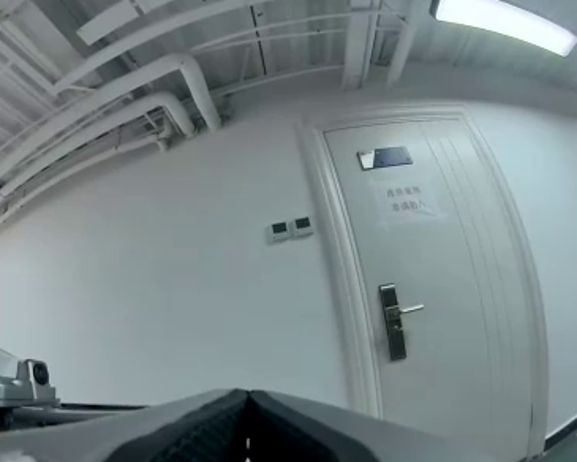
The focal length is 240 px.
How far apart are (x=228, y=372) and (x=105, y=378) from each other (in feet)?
2.473

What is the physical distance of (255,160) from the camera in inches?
50.37

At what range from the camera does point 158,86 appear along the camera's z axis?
124.9 cm

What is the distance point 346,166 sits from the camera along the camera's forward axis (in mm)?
1235

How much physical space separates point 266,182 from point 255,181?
2.33 inches

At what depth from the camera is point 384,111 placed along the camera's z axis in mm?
1329

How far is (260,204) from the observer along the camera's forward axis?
1.190 metres

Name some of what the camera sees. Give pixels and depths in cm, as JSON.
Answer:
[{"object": "silver lever handle", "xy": [394, 317], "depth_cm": 98.2}, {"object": "closed white door", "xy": [437, 280], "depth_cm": 102.7}]

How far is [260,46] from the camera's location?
1.262 meters

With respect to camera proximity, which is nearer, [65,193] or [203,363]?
[203,363]

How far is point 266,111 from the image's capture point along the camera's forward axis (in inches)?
54.91

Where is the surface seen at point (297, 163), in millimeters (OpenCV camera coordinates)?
(53, -349, 1255)

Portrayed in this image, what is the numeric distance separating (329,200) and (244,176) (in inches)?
17.91

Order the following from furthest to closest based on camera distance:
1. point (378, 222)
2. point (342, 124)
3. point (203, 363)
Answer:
point (342, 124), point (378, 222), point (203, 363)

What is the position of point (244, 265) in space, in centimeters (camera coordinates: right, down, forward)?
(-20.5, 15.7, 109.3)

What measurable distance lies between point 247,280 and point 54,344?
1.380m

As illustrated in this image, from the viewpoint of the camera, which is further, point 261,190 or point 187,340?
point 261,190

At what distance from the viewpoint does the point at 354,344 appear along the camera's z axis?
37.28 inches
